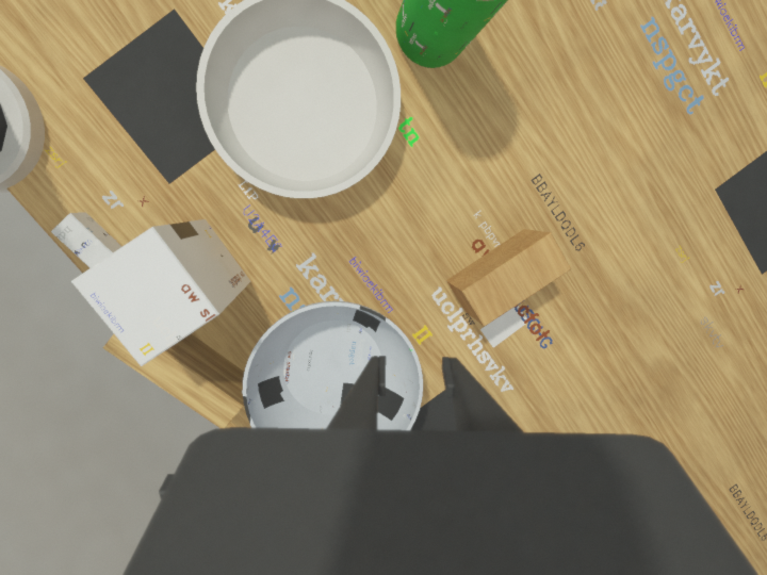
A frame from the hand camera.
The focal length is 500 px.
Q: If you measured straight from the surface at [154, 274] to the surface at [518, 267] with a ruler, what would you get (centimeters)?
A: 23.2cm.
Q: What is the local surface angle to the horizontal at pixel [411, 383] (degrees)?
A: 74 deg.
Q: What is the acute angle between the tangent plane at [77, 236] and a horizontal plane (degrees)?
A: 0 deg.
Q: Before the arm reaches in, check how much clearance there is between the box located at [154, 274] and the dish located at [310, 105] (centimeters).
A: 4.3cm.
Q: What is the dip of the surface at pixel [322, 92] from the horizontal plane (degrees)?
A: 0 deg.
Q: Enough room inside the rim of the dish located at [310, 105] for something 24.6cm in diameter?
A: Nope.
